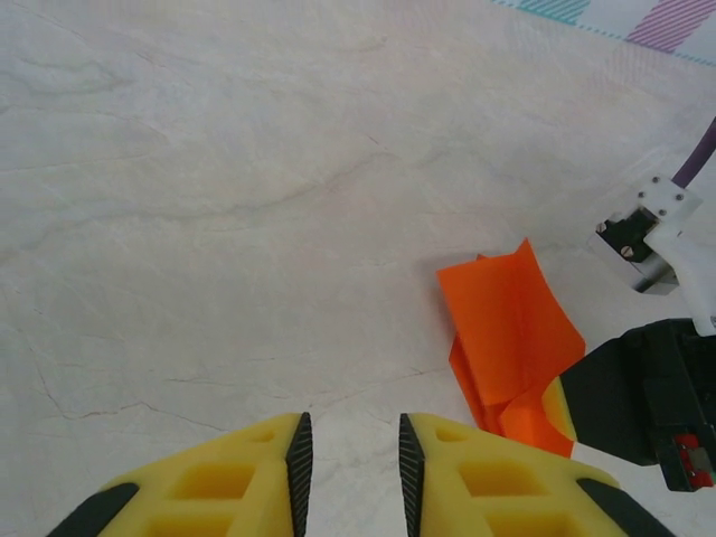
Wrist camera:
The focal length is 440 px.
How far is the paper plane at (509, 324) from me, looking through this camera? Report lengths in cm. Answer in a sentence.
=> From where the picture was taken, the paper plane at (509, 324) is about 30.5 centimetres away.
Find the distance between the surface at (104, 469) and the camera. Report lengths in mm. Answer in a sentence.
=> The surface at (104, 469) sits 216 millimetres from the camera.
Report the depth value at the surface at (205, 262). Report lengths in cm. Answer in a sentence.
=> From where the picture was taken, the surface at (205, 262) is about 27.7 centimetres away.
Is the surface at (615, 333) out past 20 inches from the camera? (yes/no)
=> No.
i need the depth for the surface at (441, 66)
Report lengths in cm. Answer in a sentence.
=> Relative to the camera, the surface at (441, 66) sits at a depth of 43.4 centimetres.
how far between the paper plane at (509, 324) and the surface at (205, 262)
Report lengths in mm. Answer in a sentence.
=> Going straight from the paper plane at (509, 324) to the surface at (205, 262) covers 209 millimetres.
